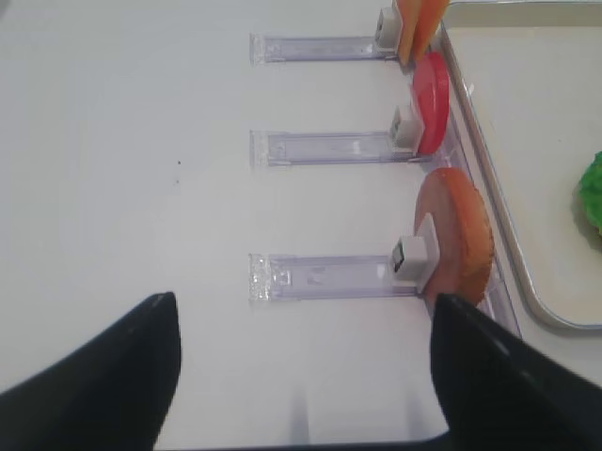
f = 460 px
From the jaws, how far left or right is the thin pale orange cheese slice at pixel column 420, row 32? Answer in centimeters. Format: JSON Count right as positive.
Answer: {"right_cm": 11.7}
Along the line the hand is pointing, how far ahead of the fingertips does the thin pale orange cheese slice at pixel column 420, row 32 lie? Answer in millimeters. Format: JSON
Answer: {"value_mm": 370}
